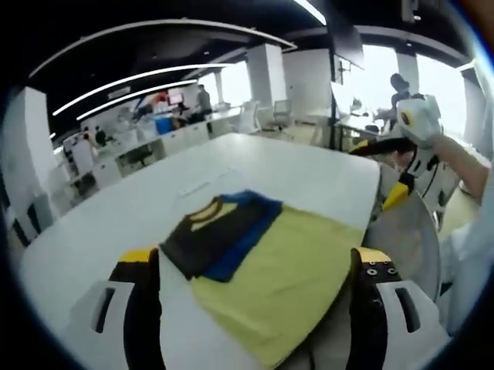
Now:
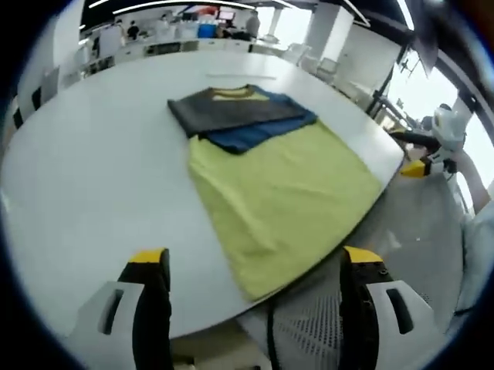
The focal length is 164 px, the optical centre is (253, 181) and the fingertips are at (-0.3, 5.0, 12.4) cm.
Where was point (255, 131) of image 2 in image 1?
[234, 251]
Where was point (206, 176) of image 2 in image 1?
[213, 308]
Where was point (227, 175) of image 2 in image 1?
[227, 301]
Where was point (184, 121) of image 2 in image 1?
[180, 265]
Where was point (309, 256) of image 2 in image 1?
[302, 330]
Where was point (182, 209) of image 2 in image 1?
[207, 331]
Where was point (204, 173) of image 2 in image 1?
[211, 305]
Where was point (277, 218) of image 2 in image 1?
[271, 316]
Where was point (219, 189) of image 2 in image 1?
[225, 313]
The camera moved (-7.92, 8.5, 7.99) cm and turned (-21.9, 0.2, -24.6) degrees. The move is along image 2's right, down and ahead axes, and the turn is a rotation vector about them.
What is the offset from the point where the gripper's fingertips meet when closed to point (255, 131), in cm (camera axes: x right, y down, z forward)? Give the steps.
In image 1: (234, 251)
Lens distortion: too large to triangulate
Depth ≈ 29.3 cm
Right of the camera ≈ 0.4 cm
Down from the camera ≈ -9.2 cm
From the fingertips = (right, down, depth) - fingertips = (0.4, -9.2, 29.3) - (-0.3, 5.0, 12.4) = (0.7, -14.2, 16.9) cm
Between the fingers? no
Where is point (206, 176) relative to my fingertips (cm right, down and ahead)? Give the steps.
In image 1: (213, 308)
Lens distortion: too large to triangulate
Depth ≈ 20.1 cm
Right of the camera = (x - centre x) × depth / focal length = (206 - 253) × 20.1 / 164 = -5.8 cm
Down from the camera = (y - centre y) × depth / focal length = (176 - 181) × 20.1 / 164 = -0.6 cm
From the fingertips = (right, down, depth) - fingertips = (-5.8, -0.6, 20.1) - (-0.3, 5.0, 12.4) = (-5.5, -5.6, 7.7) cm
Between the fingers? no
